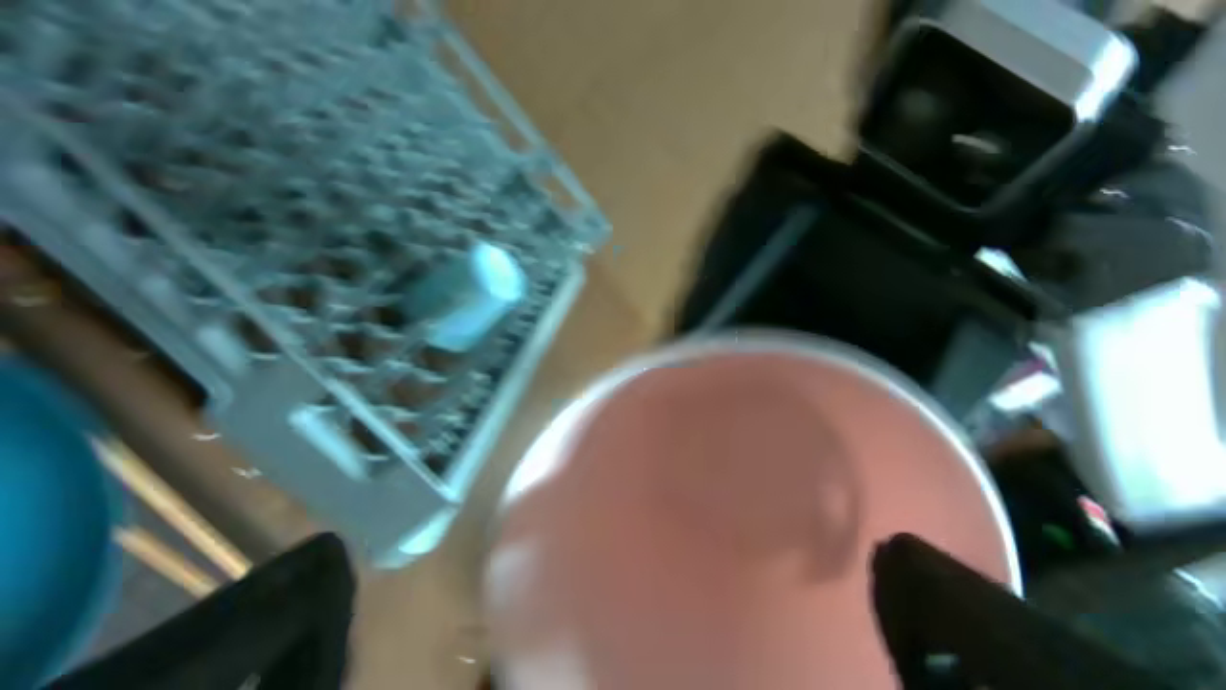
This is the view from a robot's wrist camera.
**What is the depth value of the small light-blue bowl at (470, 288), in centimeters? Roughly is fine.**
52 cm

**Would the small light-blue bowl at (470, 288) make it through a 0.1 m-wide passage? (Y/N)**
Y

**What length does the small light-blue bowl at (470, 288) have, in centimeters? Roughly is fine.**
10 cm

